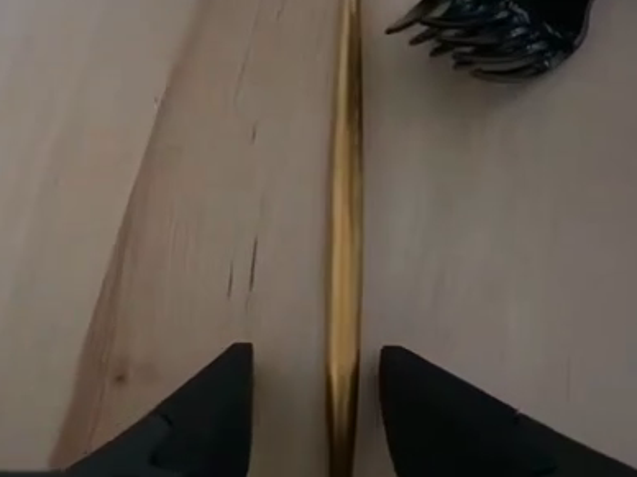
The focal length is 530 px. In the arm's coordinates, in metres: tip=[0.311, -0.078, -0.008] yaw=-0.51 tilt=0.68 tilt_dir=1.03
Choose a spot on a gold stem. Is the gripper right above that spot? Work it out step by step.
Gold stem: pixel (345, 197)
Going straight down, the gripper lands at: (322, 376)
Offset right in the picture ≈ 0.006 m
Offset up in the picture ≈ 0.040 m
Picture right, in the arm's axes = (cos(yaw), sin(yaw)) = (cos(-0.51), sin(-0.51)) = (0.873, -0.488)
Picture up, in the arm's axes = (-sin(yaw), cos(yaw)) = (0.488, 0.873)
Move = offset right × picture right + offset up × picture up = 0.006 × (0.873, -0.488) + 0.040 × (0.488, 0.873) = (0.025, 0.032) m
New position = tip + move = (0.311, -0.078) + (0.025, 0.032) = (0.336, -0.046) m
Length of the move = √(0.025² + 0.032²) = 0.041 m
Lined up (within 0.02 m)? 0.041 ≥ 0.02, so no
